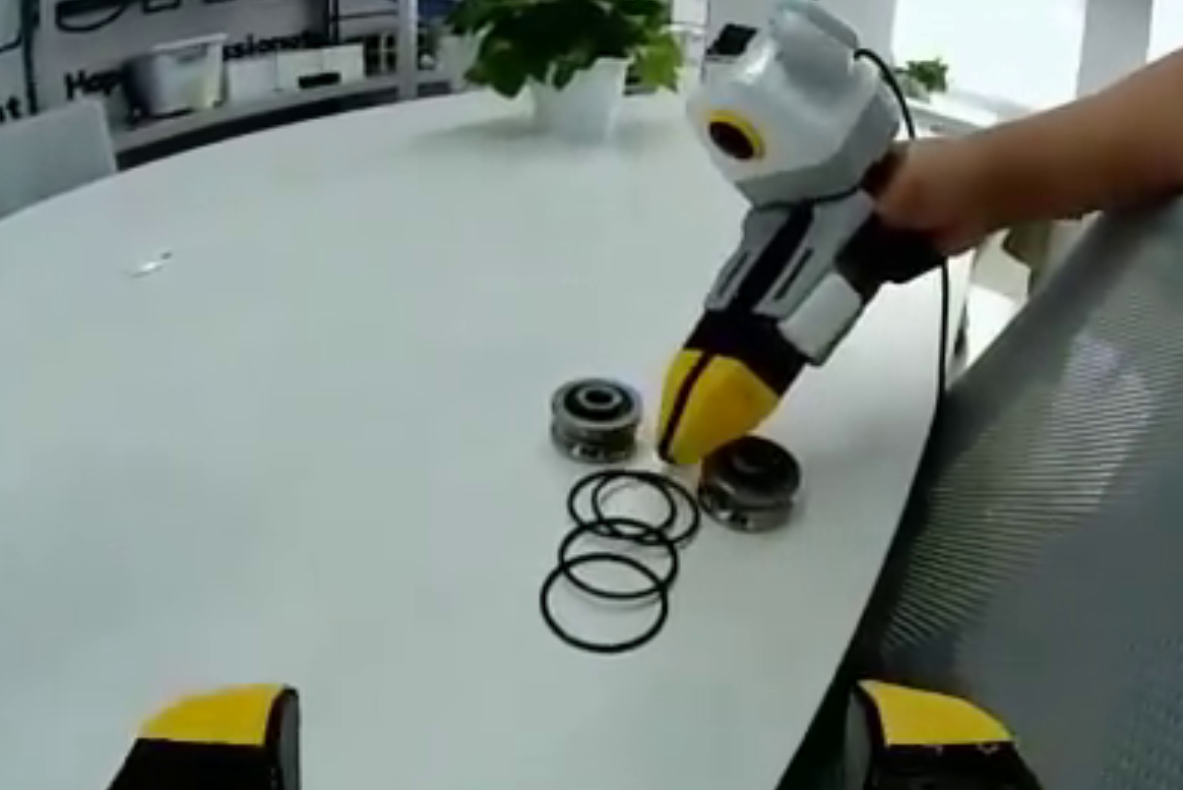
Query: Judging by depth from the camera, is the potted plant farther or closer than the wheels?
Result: farther
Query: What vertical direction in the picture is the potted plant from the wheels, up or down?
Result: up
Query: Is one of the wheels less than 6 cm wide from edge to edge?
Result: yes
